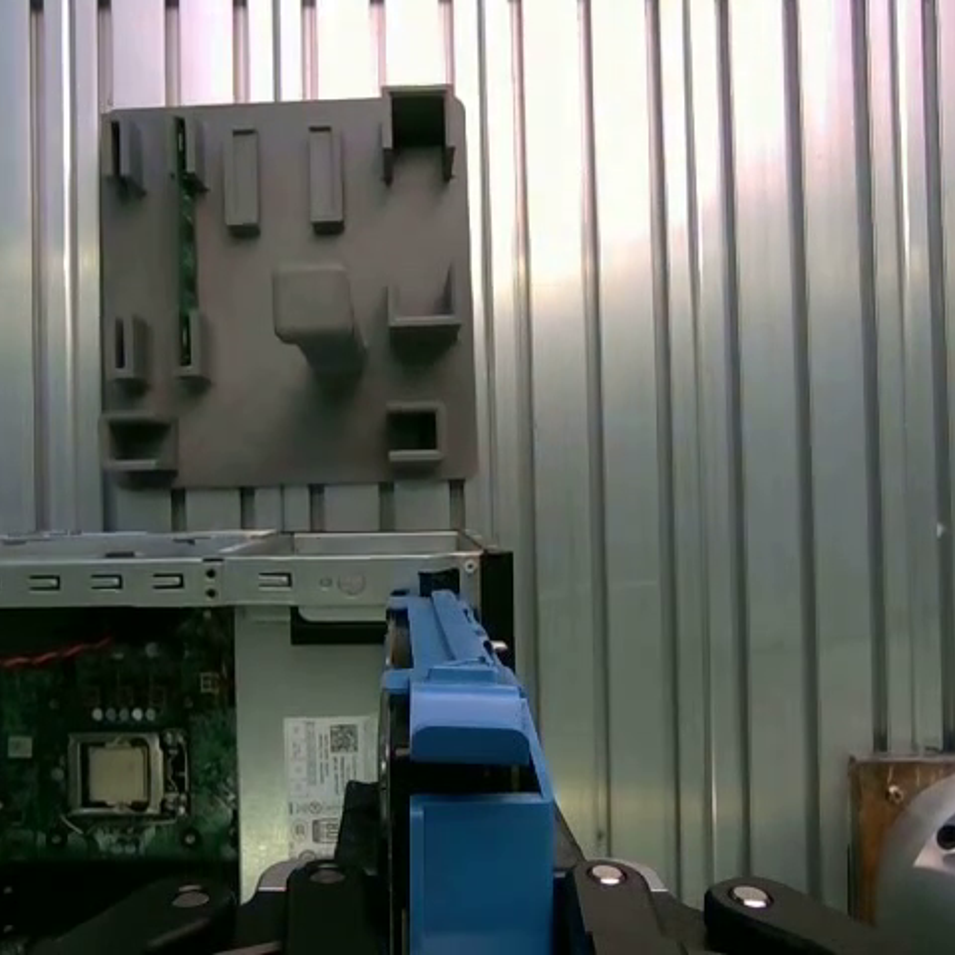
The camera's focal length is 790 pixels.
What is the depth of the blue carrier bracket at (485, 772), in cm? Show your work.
Actual span: about 1.9 cm
Endpoints: (415, 780), (544, 767)
Apparent span = sqrt((544 - 415)^2 + (780 - 767)^2) = 130 px
Depth = focal length * actual span / apparent span = 790 * 1.9 / 130 = 11.5 cm
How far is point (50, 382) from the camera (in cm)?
44.8
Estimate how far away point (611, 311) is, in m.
0.45
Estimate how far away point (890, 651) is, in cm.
44.4
